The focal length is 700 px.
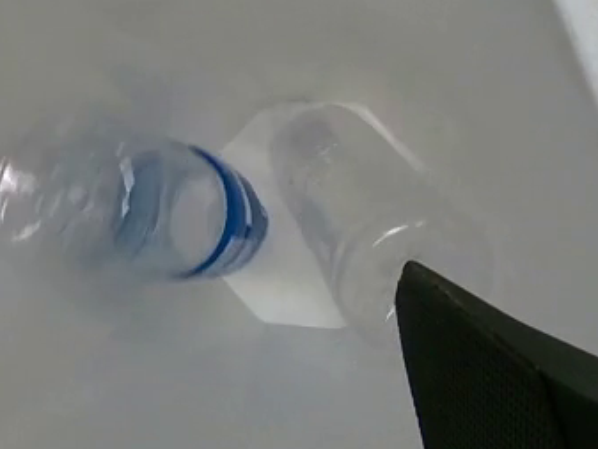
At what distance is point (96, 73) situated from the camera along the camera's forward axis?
0.269 meters

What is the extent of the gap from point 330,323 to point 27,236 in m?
0.251

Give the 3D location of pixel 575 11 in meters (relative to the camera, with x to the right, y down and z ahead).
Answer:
(0.171, -0.133, 0.447)

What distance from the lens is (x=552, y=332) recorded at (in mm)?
213

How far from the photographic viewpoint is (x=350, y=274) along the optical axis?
465 millimetres

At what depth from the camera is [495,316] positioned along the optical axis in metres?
0.115

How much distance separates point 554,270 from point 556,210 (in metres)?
0.018

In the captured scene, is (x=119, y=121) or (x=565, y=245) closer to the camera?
(x=565, y=245)

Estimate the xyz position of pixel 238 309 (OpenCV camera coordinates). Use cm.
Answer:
(-4.1, 5.7, 46.9)

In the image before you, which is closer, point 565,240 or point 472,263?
point 565,240

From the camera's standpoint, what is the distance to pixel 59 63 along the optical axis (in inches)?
9.74

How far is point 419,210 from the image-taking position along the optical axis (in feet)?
1.513

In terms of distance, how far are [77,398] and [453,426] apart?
0.181 metres

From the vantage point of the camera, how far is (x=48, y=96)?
0.827ft

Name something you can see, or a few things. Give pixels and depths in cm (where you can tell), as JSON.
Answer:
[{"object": "white octagonal bin", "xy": [501, 25], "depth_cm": 21.0}, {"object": "plain bottle", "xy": [359, 212], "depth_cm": 46.5}, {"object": "blue-banded bottle", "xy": [119, 212]}]

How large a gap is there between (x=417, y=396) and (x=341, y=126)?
1.114ft

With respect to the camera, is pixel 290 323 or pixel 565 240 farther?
pixel 290 323

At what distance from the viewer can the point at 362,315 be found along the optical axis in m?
0.464
